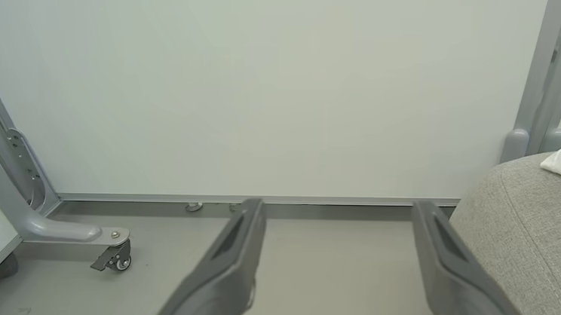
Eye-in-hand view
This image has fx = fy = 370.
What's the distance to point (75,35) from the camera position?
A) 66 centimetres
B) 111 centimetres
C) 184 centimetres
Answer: A) 66 centimetres
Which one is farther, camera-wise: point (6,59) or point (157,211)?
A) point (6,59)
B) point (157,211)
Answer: B) point (157,211)
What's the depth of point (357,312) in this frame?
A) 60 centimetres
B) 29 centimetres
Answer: A) 60 centimetres
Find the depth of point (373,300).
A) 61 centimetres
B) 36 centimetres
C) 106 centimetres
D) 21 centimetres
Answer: A) 61 centimetres
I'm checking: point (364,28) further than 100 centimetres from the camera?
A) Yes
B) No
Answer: B) No
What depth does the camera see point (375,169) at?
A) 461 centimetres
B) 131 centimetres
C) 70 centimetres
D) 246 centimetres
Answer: C) 70 centimetres
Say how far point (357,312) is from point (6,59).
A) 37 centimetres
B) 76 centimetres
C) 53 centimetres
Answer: B) 76 centimetres
